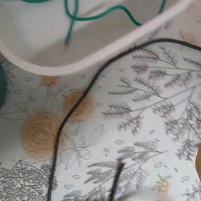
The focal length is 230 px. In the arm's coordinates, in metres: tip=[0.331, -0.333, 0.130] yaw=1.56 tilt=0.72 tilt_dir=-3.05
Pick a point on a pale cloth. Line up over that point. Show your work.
Pale cloth: at (169, 108)
Going straight down, the gripper lands at: (93, 144)
Gap right in the picture ≈ 0.068 m
Gap up in the picture ≈ 0.029 m
Picture right, in the arm's axes = (cos(yaw), sin(yaw)) = (cos(1.56), sin(1.56)) = (0.011, 1.000)
Picture up, in the arm's axes = (-sin(yaw), cos(yaw)) = (-1.000, 0.011)
Move = gap right * picture right + gap up * picture up = 0.068 * (0.011, 1.000) + 0.029 * (-1.000, 0.011) = (-0.028, 0.068) m
Target = tip + move = (0.331, -0.333) + (-0.028, 0.068) = (0.303, -0.265) m
Distance to move = sqrt((-0.028)^2 + 0.068^2) = 0.074 m
Lined up to begin with (within 0.02 m)? 0.074 >= 0.02, so no
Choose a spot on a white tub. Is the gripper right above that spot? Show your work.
White tub: at (36, 45)
Going straight down, the gripper lands at: (93, 144)
Gap right in the picture ≈ -0.051 m
Gap up in the picture ≈ 0.091 m
Picture right, in the arm's axes = (cos(yaw), sin(yaw)) = (cos(1.56), sin(1.56)) = (0.011, 1.000)
Picture up, in the arm's axes = (-sin(yaw), cos(yaw)) = (-1.000, 0.011)
Move = gap right * picture right + gap up * picture up = -0.051 * (0.011, 1.000) + 0.091 * (-1.000, 0.011) = (-0.092, -0.050) m
Target = tip + move = (0.331, -0.333) + (-0.092, -0.050) = (0.239, -0.383) m
Distance to move = sqrt((-0.092)^2 + (-0.050)^2) = 0.105 m
Lined up (within 0.02 m)? 0.105 >= 0.02, so no
